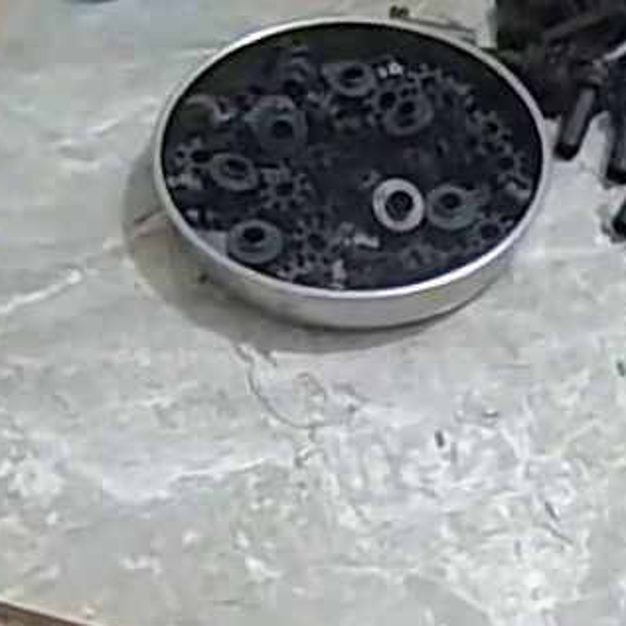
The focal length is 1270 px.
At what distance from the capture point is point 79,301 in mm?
453

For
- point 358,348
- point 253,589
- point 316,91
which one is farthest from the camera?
point 316,91

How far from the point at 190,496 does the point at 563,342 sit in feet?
0.449

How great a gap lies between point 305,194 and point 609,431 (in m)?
0.136

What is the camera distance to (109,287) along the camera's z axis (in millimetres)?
457

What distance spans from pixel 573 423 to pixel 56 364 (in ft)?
0.572

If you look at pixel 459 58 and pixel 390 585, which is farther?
pixel 459 58

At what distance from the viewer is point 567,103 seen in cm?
49.9

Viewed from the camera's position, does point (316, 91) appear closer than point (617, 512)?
No

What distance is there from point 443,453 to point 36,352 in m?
0.143

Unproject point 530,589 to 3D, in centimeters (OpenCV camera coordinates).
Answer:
(6.5, 8.3, 37.7)

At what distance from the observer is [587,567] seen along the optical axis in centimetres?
38.1

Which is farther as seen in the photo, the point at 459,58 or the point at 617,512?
the point at 459,58

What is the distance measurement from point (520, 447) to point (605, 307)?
6.9cm

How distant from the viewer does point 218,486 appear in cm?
40.3

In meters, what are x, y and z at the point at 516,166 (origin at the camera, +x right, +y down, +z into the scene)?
(0.076, -0.055, 0.468)

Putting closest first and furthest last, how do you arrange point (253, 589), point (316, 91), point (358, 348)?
point (253, 589), point (358, 348), point (316, 91)

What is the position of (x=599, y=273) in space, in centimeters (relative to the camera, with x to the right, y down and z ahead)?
(10.4, -1.4, 45.4)

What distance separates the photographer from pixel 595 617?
37.0 cm

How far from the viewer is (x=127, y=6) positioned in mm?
566

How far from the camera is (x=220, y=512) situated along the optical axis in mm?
397

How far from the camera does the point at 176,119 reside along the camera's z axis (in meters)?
0.479

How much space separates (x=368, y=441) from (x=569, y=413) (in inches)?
2.65
